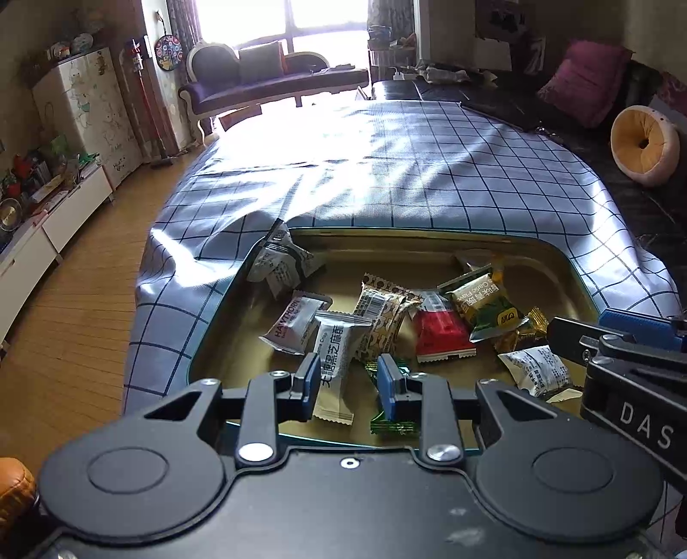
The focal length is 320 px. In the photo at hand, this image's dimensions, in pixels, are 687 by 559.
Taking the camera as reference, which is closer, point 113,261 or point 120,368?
point 120,368

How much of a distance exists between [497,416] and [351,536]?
4.9 cm

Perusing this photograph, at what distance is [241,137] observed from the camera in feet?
1.791

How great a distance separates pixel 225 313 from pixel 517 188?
366 mm

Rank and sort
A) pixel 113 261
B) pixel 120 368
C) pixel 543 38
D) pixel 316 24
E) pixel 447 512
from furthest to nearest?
pixel 316 24
pixel 543 38
pixel 113 261
pixel 120 368
pixel 447 512

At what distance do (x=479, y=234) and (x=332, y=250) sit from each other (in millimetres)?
150

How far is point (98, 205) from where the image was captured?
1.742m

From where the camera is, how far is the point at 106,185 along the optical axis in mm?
1802

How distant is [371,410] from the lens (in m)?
0.209

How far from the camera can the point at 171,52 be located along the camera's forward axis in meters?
1.911

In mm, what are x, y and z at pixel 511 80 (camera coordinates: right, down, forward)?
(1111, -1406, 1713)

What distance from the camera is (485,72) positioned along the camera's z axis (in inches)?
67.98

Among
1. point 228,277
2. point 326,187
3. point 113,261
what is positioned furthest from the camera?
point 113,261

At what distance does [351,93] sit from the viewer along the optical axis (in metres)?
2.400

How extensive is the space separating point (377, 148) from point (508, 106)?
1385 millimetres

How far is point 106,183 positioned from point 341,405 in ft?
8.413

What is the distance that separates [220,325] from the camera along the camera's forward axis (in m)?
0.236

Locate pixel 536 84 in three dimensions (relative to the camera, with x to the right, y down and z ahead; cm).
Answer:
(131.3, -140.6, 168.2)

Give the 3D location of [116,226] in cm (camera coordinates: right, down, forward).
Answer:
(-150.1, -35.2, 162.3)

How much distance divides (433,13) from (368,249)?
2.314m

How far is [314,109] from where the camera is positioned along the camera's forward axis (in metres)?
0.609

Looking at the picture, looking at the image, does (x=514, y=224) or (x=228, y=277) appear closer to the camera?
(x=228, y=277)

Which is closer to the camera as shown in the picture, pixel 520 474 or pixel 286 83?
pixel 520 474
